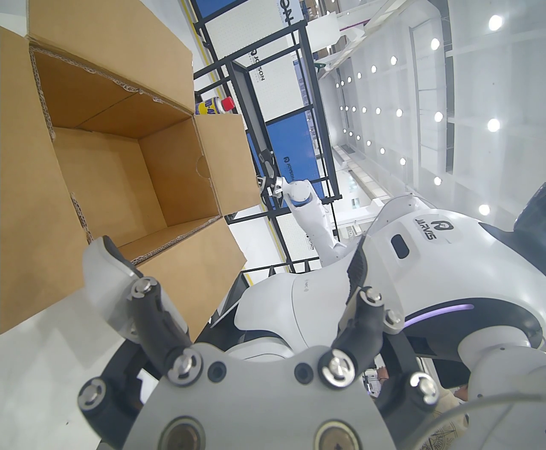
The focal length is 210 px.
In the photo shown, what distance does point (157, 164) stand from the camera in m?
0.473

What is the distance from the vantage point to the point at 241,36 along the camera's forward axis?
245.4 cm

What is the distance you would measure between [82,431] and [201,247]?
1.031 ft

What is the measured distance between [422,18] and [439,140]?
2113 mm

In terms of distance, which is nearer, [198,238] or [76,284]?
[76,284]

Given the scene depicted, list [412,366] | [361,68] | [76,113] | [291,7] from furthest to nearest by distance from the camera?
[361,68] > [291,7] > [76,113] > [412,366]

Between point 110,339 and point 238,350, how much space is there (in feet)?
1.038

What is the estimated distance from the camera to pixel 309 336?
459mm

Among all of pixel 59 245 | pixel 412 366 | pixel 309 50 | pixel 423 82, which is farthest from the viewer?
pixel 423 82

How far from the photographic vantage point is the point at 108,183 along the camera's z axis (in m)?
0.373

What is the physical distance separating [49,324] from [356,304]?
1.271ft

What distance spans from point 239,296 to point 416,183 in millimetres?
4713

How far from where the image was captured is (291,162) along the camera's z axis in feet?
10.527

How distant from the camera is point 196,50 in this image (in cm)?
230.8

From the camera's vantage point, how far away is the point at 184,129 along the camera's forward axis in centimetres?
43.8

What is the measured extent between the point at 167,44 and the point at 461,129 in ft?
15.517

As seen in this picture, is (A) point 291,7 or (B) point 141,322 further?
(A) point 291,7

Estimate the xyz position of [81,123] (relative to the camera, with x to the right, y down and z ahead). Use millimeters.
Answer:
(-301, -176, 323)

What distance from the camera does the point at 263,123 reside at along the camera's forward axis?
1271 mm

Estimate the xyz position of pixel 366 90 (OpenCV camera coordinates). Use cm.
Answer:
(277.6, -360.9, 516.7)

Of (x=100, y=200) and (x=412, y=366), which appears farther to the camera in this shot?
(x=100, y=200)

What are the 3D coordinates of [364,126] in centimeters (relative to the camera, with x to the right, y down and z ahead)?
(295.0, -289.5, 568.5)

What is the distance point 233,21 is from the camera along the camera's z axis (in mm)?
2375
